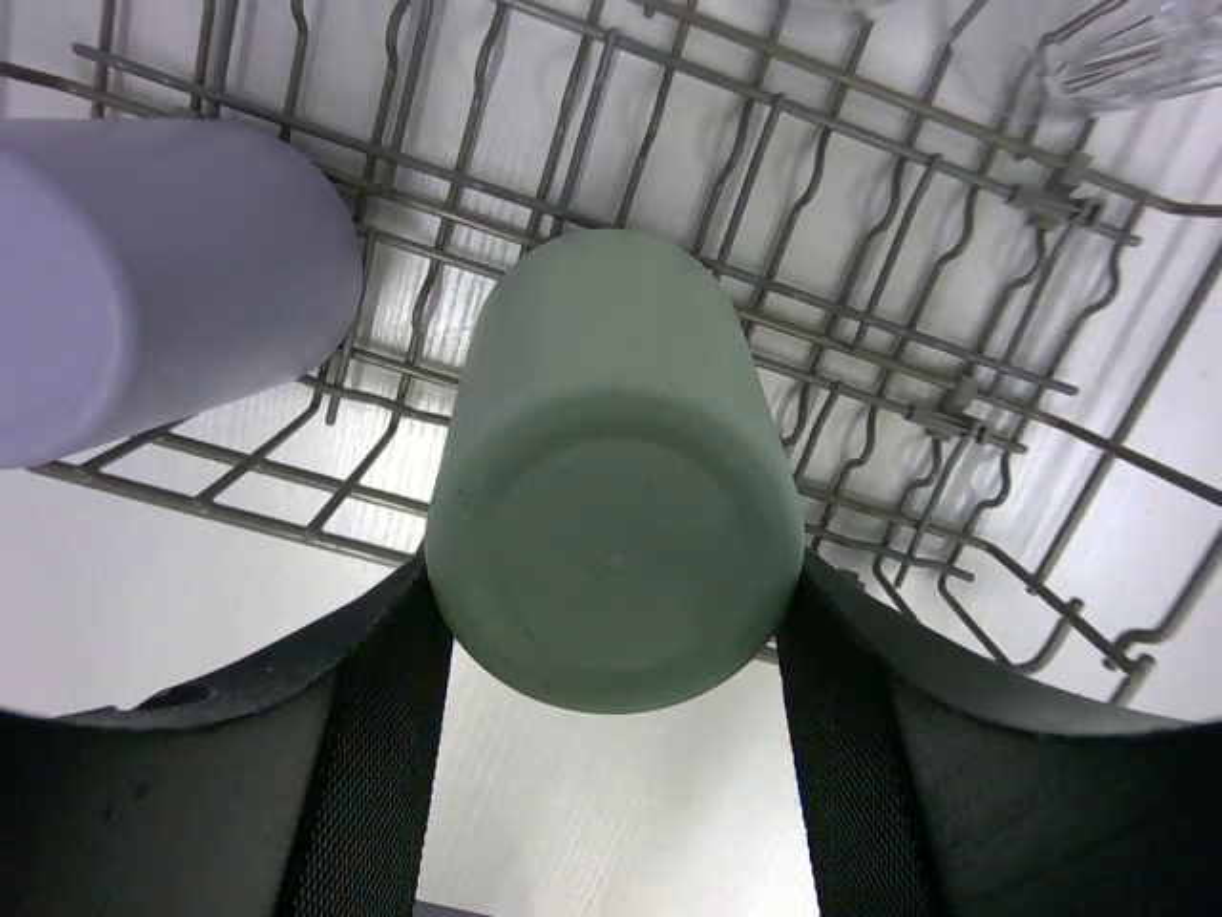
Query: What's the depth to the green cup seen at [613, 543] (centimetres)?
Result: 11.7 centimetres or so.
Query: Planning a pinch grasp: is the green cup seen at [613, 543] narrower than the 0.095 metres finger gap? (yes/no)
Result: Yes
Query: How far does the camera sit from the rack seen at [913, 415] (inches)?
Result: The camera is 11.3 inches from the rack seen at [913, 415].
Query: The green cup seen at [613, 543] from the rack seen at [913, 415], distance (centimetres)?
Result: Around 20.6 centimetres.
